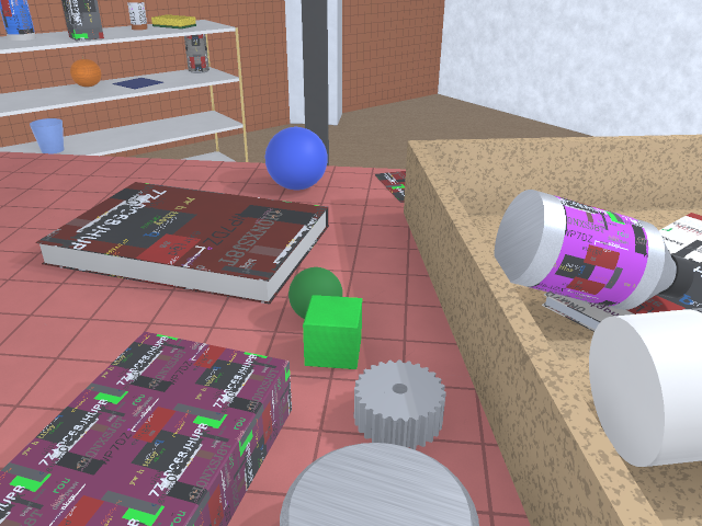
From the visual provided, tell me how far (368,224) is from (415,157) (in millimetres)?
84

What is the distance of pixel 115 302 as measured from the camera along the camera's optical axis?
1.505ft

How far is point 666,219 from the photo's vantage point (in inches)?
23.27

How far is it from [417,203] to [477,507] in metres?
0.29

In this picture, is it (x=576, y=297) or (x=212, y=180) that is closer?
(x=576, y=297)

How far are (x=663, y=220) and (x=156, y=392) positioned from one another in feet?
1.65

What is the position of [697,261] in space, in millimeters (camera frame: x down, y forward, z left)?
(-1, 496, -285)

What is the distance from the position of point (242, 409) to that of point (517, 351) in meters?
0.14

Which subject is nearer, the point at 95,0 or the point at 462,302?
the point at 462,302

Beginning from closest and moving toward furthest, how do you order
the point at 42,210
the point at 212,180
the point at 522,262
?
the point at 522,262 → the point at 42,210 → the point at 212,180

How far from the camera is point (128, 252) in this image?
1.590 feet

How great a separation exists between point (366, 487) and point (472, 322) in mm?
144

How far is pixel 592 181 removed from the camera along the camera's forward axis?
0.59 metres

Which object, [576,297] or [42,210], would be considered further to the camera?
[42,210]

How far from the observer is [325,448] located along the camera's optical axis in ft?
1.09

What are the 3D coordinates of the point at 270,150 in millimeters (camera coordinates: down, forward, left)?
(-117, 625, 84)

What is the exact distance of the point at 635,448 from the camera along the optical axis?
0.30 metres

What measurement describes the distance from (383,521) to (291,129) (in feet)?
1.49

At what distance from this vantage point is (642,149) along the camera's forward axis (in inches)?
22.96

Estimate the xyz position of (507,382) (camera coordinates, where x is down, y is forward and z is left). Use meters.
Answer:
(0.063, 0.316, -0.082)

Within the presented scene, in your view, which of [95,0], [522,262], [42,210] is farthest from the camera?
[95,0]

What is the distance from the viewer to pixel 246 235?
1.686 feet

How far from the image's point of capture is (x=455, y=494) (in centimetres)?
26.4
